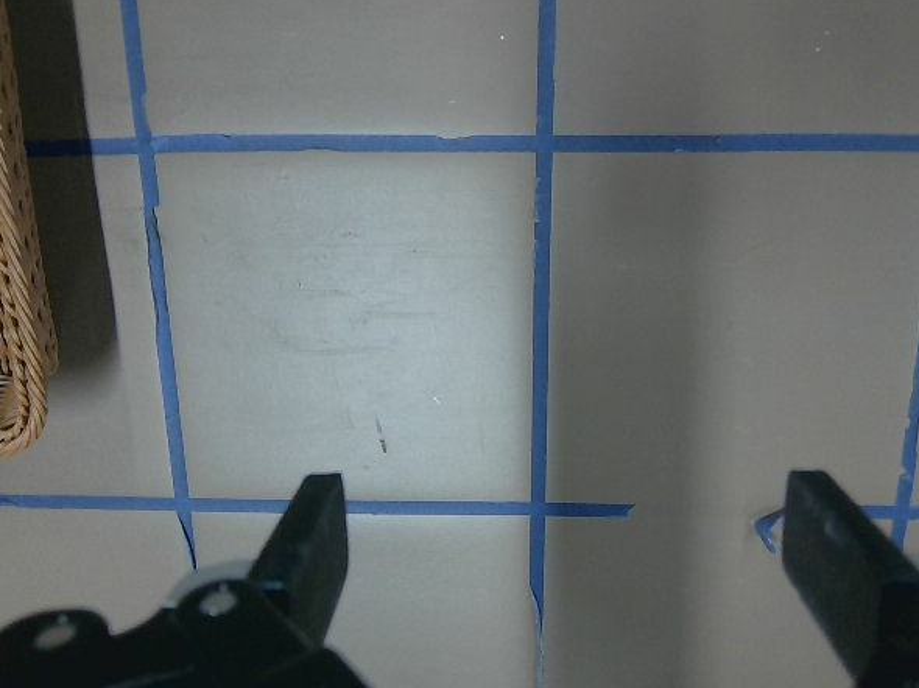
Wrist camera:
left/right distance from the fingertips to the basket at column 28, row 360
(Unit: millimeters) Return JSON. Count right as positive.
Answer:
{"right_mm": -284}
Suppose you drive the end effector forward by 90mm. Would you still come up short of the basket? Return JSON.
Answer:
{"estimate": true}
